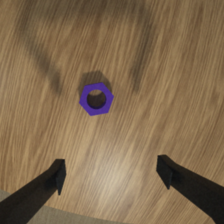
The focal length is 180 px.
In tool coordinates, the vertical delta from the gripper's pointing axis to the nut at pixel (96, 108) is 36 millimeters up.
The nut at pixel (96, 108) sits 188 millimeters from the camera.
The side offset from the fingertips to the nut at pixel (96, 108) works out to 12 millimeters to the left.
